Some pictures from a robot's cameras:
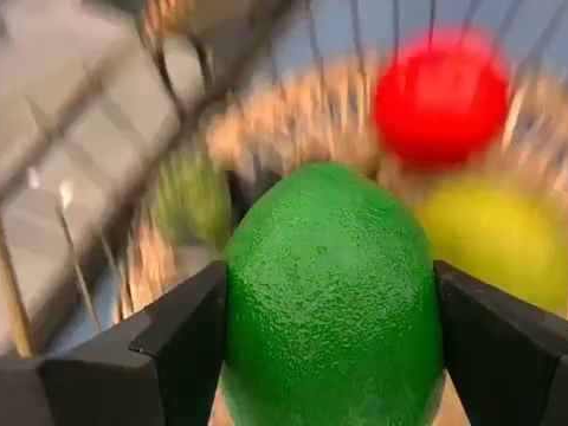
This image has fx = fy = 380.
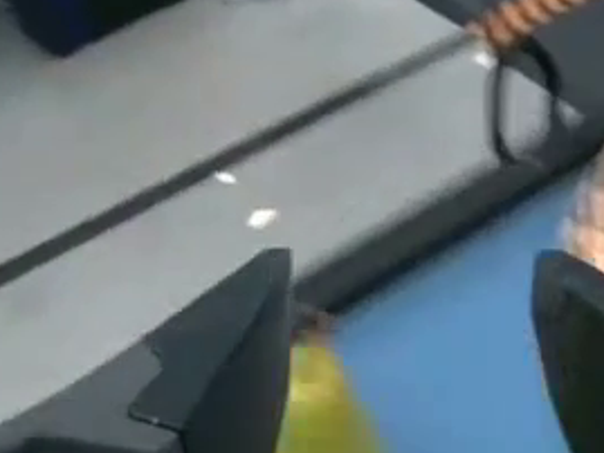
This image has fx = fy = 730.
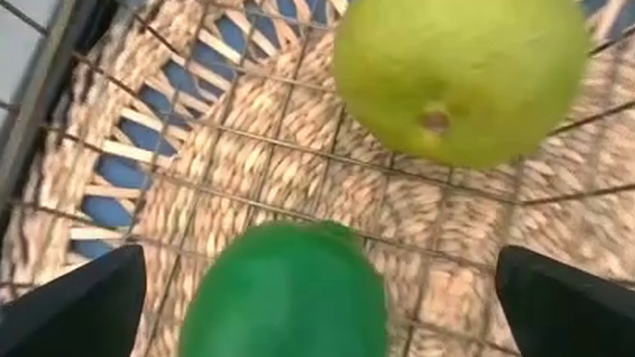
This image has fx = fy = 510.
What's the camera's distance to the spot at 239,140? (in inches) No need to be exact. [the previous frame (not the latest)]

~70 in

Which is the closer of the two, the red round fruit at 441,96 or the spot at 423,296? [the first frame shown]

the spot at 423,296

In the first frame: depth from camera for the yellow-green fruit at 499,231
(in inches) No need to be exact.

~7 in

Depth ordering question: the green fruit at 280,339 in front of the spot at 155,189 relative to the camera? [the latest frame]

yep

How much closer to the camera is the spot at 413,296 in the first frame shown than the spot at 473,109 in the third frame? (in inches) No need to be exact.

3 in

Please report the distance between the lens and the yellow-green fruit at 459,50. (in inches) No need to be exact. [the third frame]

~6 in

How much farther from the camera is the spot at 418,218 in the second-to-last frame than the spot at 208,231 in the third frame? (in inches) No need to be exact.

5 in

